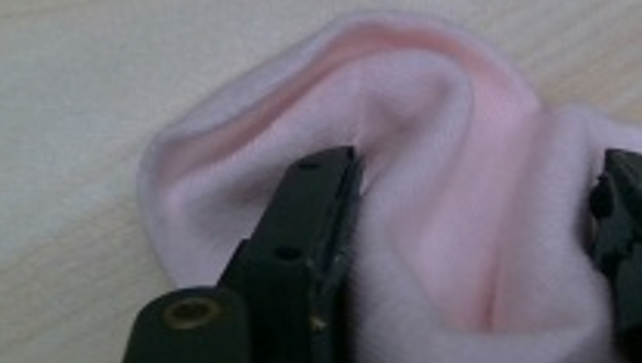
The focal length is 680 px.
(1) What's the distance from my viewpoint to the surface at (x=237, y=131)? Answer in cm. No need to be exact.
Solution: About 10 cm from the camera.
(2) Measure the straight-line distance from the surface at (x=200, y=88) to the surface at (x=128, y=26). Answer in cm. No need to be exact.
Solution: Straight line: 2 cm.
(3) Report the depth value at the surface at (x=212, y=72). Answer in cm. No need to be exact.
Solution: Roughly 13 cm.
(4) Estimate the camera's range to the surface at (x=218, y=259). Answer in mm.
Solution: Around 102 mm.
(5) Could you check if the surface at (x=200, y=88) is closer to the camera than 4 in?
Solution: No
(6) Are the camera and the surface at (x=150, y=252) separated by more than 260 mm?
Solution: No
